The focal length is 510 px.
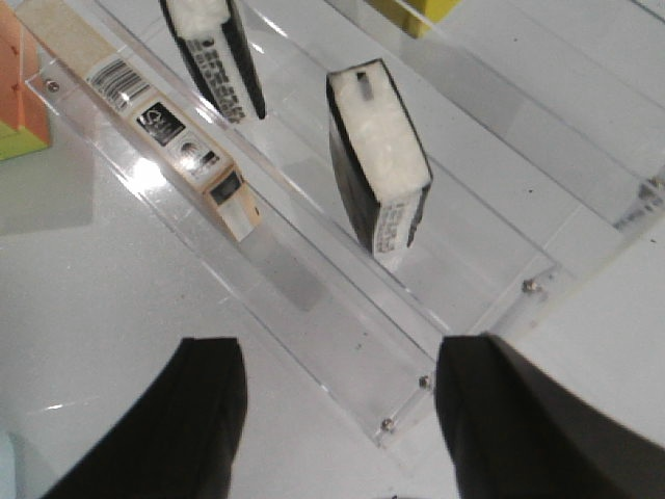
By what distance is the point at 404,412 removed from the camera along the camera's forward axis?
0.293m

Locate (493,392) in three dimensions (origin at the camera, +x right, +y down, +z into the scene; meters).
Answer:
(0.030, 0.028, 0.094)

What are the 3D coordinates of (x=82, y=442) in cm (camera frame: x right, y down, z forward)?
(-14.0, 11.6, 29.3)

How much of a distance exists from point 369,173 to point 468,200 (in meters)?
0.174

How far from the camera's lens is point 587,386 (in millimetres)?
295

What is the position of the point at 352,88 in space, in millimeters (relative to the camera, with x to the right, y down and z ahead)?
(8, -53, 182)

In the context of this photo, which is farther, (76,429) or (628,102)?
(628,102)

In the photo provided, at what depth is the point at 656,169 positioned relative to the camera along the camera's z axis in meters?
0.334

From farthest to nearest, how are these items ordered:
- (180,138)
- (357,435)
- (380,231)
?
(357,435)
(180,138)
(380,231)

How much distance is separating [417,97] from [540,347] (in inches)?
7.10

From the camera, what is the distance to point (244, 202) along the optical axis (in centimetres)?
28.3

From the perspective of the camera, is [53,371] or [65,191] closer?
[53,371]

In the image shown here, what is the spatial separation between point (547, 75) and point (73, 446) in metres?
0.380

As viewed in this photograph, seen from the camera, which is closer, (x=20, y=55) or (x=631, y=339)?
(x=631, y=339)

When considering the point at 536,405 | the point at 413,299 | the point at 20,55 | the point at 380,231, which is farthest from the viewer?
the point at 20,55

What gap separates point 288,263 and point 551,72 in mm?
225

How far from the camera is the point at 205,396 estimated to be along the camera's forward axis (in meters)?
0.093

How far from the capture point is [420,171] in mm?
174

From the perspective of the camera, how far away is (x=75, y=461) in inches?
11.42

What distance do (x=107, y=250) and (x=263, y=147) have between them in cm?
12.0

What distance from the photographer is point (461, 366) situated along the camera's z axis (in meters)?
0.103

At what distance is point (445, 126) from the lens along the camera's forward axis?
0.346 m

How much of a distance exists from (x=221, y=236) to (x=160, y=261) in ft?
0.135
